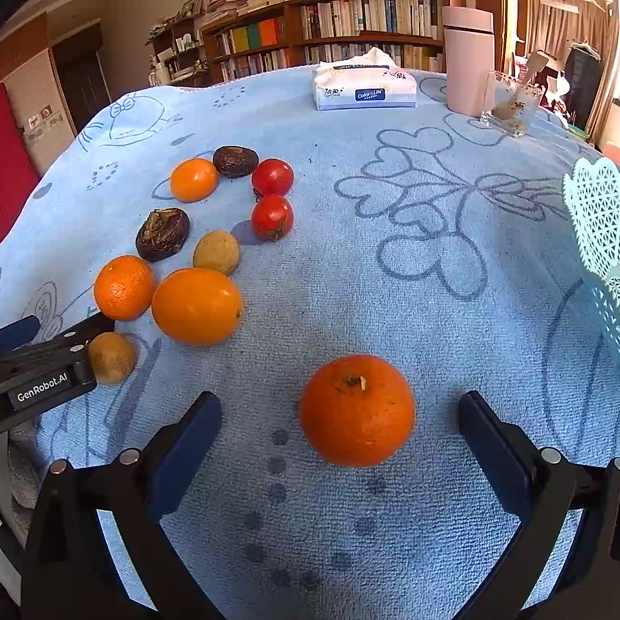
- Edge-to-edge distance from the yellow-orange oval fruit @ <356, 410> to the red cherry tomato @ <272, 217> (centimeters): 9 centimetres
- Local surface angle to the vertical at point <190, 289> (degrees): 78 deg
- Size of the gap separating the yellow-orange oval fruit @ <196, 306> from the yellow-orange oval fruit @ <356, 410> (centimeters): 5 centimetres
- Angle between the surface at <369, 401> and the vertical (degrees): 82 deg
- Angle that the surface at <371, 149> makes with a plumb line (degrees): 90 deg
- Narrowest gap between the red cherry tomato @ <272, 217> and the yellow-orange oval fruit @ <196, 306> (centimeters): 5 centimetres
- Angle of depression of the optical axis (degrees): 56 deg
